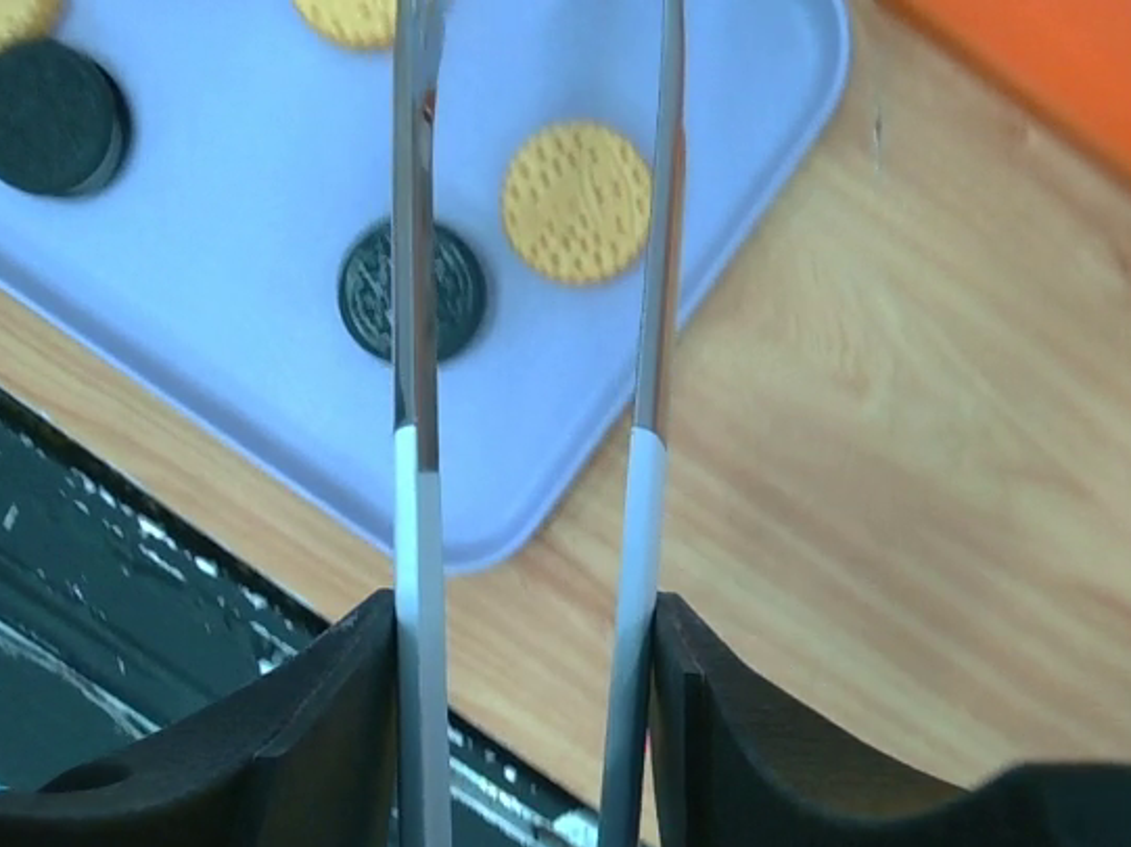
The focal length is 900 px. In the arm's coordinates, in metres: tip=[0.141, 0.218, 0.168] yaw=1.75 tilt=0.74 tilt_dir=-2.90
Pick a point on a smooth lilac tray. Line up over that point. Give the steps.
Smooth lilac tray: pixel (182, 270)
Going straight down, the gripper lands at: (574, 496)
Gap right in the picture ≈ -0.128 m
Gap up in the picture ≈ 0.074 m
Picture right, in the arm's axes = (cos(yaw), sin(yaw)) = (cos(1.75), sin(1.75)) = (-0.178, 0.984)
Picture up, in the arm's axes = (-sin(yaw), cos(yaw)) = (-0.984, -0.178)
Move = gap right × picture right + gap up × picture up = -0.128 × (-0.178, 0.984) + 0.074 × (-0.984, -0.178) = (-0.050, -0.139) m
Goal = tip + move = (0.141, 0.218) + (-0.050, -0.139) = (0.091, 0.079) m
Length of the move = √((-0.050)² + (-0.139)²) = 0.148 m
Lined up before the move (within 0.02 m)? 0.148 ≥ 0.02, so no
